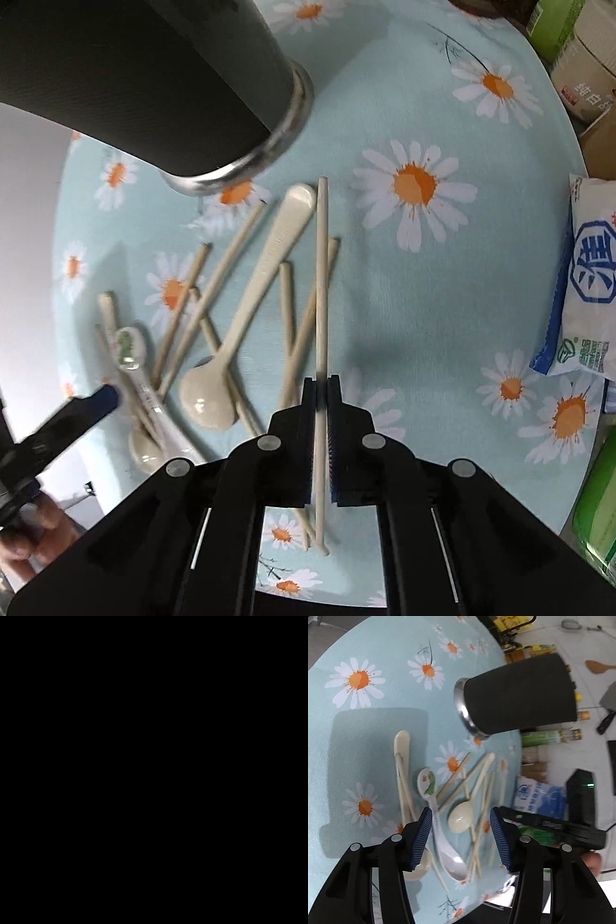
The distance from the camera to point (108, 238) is 195 mm.
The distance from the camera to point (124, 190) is 189 mm.
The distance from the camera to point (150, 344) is 183 mm.
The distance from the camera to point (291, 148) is 150 mm.
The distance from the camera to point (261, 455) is 70 mm.
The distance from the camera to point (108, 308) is 194 mm.
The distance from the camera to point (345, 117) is 140 mm.
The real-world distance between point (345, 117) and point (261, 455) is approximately 168 mm.
